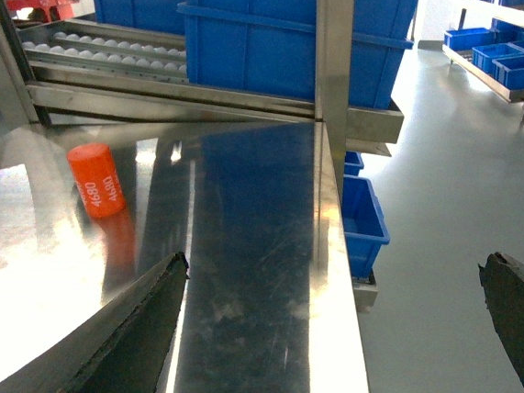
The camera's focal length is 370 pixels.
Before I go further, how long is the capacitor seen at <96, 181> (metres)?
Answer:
0.093m
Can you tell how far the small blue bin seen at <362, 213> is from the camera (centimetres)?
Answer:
133.5cm
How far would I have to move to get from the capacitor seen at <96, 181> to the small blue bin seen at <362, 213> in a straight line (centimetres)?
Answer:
102.2cm
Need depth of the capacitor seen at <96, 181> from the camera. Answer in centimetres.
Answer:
43.9cm
